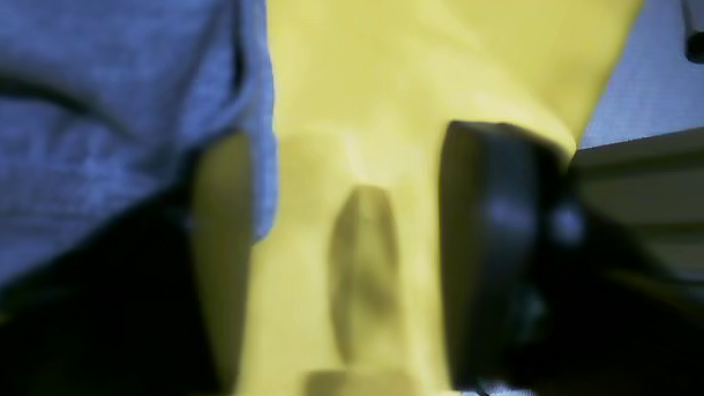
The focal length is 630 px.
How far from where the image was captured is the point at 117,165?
123mm

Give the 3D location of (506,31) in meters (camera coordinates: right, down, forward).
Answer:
(0.047, -0.051, 0.193)

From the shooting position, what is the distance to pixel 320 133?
16.5cm

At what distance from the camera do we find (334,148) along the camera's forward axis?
166 millimetres

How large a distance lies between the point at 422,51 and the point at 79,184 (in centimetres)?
10.2

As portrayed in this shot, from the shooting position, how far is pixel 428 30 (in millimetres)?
182

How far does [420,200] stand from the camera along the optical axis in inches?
6.89

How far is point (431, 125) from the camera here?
0.18 m

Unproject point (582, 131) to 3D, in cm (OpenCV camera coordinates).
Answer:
(7.5, -2.2, 20.3)

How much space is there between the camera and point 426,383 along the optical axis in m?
0.17

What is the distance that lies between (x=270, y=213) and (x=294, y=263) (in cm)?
1.4

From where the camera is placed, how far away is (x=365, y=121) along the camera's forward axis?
6.73 inches

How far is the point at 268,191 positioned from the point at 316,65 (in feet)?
0.12

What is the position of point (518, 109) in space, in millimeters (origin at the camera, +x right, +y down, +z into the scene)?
(51, -27, 191)

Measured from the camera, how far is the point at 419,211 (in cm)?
17.4
